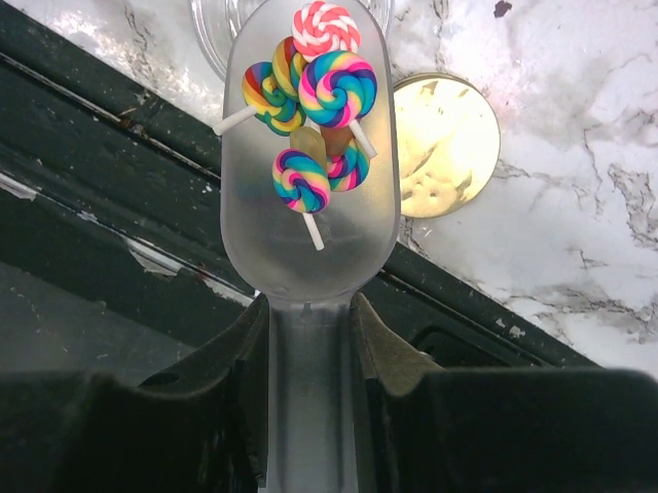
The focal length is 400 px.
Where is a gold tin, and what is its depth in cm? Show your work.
Pixel: (448, 130)
Endpoints: (444, 74), (453, 211)
Apparent size = sqrt((453 - 444)^2 + (211 - 74)^2) = 137 px
True size: about 7.9 cm
Depth = focal length * true size / apparent size = 400 * 7.9 / 137 = 23.1 cm
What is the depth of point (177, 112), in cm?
23.5
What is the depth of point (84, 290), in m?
0.279
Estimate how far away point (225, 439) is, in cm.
6.6
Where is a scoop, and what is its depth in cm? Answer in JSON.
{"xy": [309, 285], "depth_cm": 12.2}
